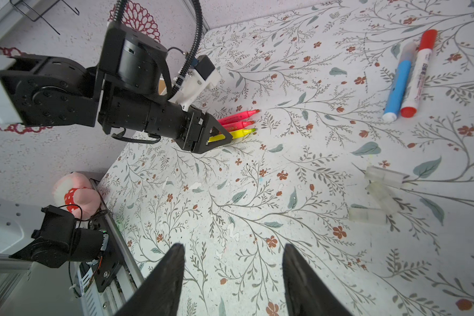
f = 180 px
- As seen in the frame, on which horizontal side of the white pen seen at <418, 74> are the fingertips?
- left
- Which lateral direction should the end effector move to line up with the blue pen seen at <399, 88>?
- right
